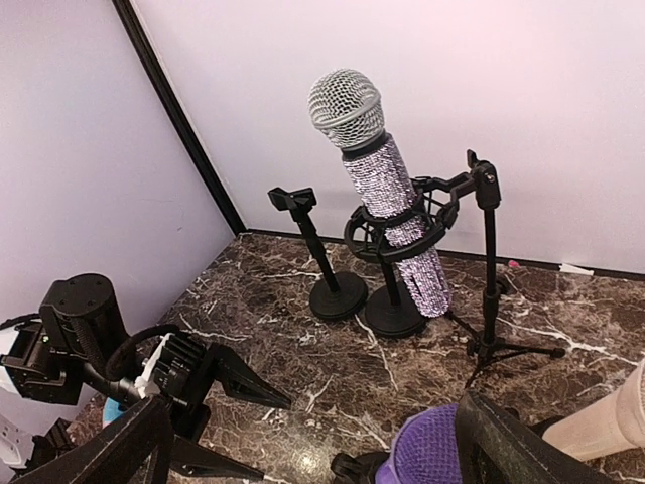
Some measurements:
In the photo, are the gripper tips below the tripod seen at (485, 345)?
Yes.
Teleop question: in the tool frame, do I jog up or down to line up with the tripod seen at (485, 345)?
In the gripper's own frame, pointing straight at the tripod seen at (485, 345) requires the gripper to move down.
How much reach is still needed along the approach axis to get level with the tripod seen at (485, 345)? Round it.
The along-axis distance from the fingertips to the tripod seen at (485, 345) works out to 0.23 meters.
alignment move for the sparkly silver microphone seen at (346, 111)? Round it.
Getting the TCP in line with the sparkly silver microphone seen at (346, 111) takes 0.02 meters right and 0.07 meters up.
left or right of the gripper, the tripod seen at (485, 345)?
Aligning the TCP with the tripod seen at (485, 345) requires a shift to the right.
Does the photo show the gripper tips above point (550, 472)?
Yes.
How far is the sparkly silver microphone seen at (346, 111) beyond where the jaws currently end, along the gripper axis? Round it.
The along-axis distance from the fingertips to the sparkly silver microphone seen at (346, 111) works out to 0.16 meters.
